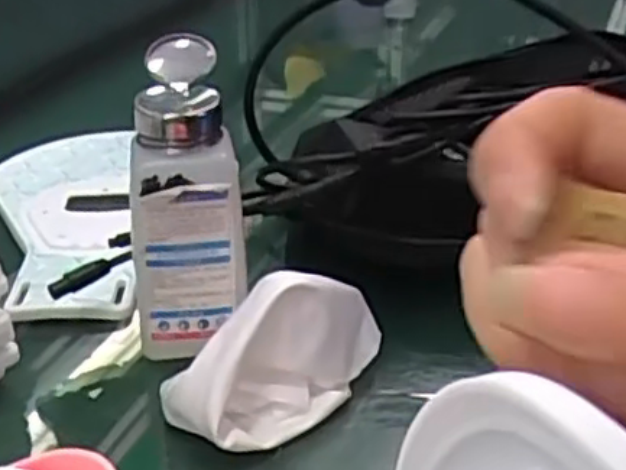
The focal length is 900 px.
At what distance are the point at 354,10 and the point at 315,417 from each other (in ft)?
3.113

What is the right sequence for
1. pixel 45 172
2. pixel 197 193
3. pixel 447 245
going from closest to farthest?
pixel 197 193, pixel 447 245, pixel 45 172

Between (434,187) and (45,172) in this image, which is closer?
(434,187)

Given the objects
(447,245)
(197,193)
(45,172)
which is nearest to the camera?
(197,193)

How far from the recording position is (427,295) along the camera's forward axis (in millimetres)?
490

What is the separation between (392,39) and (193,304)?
40.73 inches

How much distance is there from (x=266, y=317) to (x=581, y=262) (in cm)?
25.0

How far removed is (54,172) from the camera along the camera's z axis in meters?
0.629

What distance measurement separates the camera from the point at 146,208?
1.317ft

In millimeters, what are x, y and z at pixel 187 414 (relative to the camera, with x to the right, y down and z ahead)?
(-54, 77, 386)

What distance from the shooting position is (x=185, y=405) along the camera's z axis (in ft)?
1.275

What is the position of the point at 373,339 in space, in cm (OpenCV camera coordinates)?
(2.8, 4.9, 43.6)

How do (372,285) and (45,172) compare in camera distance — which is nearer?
(372,285)

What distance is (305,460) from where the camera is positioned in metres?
0.389

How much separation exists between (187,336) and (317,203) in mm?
97

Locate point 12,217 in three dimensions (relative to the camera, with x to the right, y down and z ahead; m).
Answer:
(-0.193, -0.011, 0.563)

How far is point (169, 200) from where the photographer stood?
0.399m

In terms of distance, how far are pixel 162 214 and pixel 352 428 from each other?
0.126 m

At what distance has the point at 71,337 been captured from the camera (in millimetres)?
475

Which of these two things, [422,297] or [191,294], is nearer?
[191,294]

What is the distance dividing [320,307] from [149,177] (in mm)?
95

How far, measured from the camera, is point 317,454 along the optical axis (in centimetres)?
39.3

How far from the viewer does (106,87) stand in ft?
4.027
